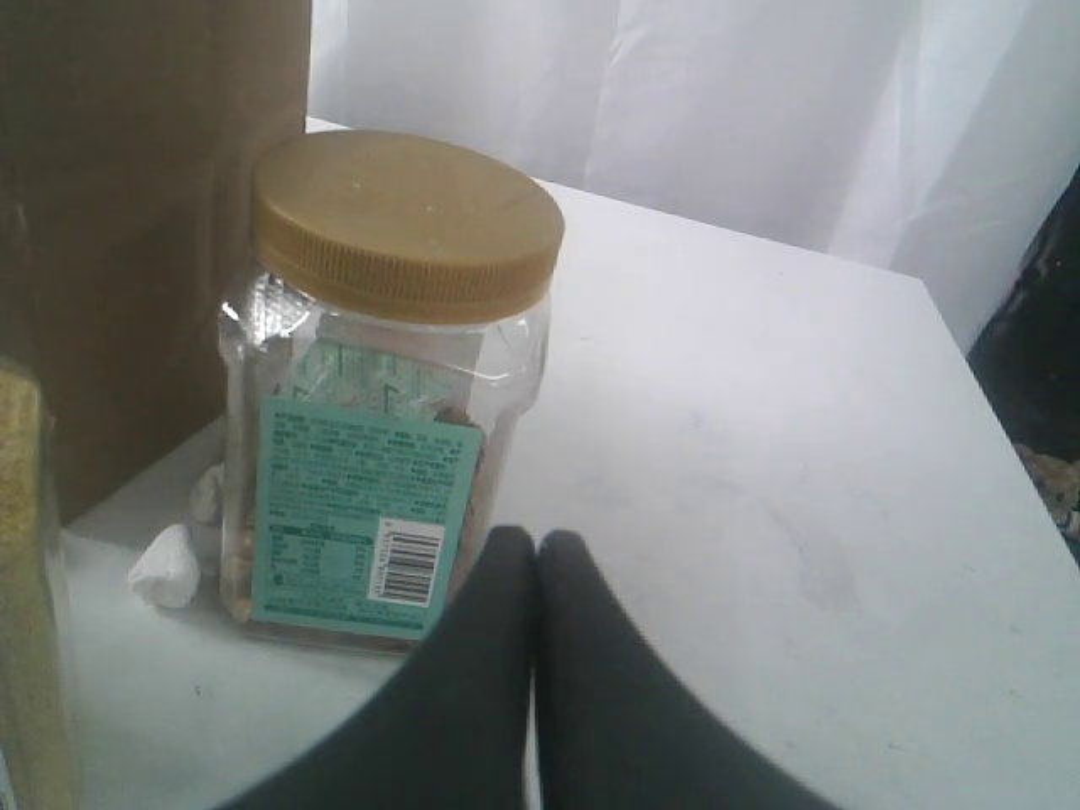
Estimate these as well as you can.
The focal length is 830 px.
Edge to edge, the small white scrap near [162, 577] spans 2.3 centimetres.
In camera coordinates, the small white scrap near [162, 577] has a depth of 29.0 centimetres.
